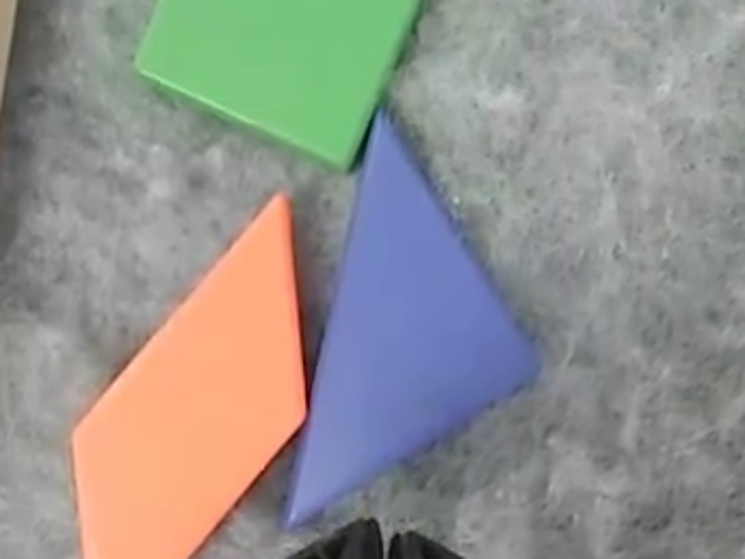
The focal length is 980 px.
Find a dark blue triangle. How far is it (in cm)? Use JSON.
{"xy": [425, 347], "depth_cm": 15.6}
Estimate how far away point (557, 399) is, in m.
0.166
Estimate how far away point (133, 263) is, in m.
0.158
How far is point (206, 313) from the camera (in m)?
0.153
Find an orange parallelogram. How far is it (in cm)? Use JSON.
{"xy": [185, 432], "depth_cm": 15.3}
